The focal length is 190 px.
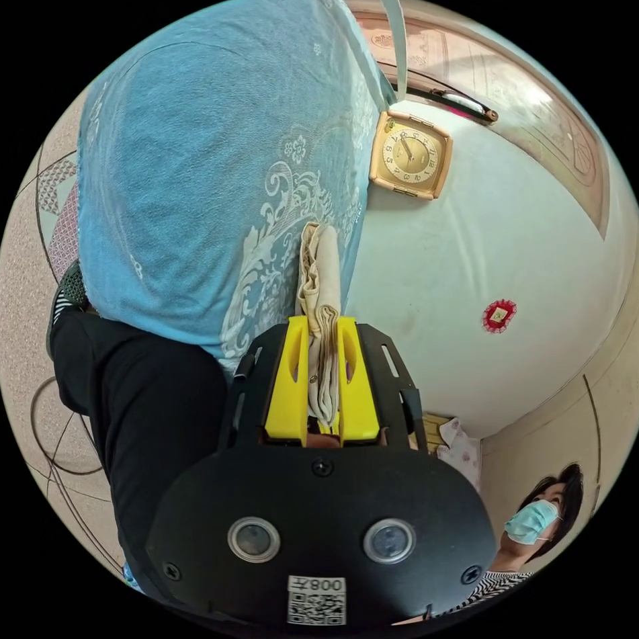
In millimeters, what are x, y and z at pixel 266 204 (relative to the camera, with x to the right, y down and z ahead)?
(-86, -185, 265)

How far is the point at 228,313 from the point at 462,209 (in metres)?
1.605

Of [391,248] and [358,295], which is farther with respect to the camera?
[358,295]

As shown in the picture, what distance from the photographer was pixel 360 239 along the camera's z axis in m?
1.453

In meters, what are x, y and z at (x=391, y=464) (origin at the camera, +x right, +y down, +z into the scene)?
(0.022, 0.045, 0.045)

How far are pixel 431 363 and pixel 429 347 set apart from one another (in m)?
0.260

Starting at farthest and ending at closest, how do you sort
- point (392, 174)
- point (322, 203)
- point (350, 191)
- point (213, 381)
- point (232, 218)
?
point (392, 174) → point (350, 191) → point (322, 203) → point (213, 381) → point (232, 218)

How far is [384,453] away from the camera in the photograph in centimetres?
4.8

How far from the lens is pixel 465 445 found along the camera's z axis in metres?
2.045

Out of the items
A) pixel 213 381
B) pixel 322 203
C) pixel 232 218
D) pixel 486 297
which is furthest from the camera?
pixel 486 297

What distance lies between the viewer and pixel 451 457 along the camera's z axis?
195.1 cm

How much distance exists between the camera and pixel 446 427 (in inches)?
86.49

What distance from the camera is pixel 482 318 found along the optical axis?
4.508 ft

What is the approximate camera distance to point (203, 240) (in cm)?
17.8

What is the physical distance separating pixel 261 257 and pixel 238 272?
0.072 m

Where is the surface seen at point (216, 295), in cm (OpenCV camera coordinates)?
(-13.8, -3.2, 23.0)

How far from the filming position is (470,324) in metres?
1.457

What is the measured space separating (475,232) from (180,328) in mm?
1743

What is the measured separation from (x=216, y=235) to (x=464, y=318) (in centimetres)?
195.2

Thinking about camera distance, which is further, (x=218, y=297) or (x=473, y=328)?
(x=473, y=328)

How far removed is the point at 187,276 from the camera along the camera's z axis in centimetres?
18.6

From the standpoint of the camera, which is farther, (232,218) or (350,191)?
(350,191)

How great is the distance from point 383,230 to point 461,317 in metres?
1.082
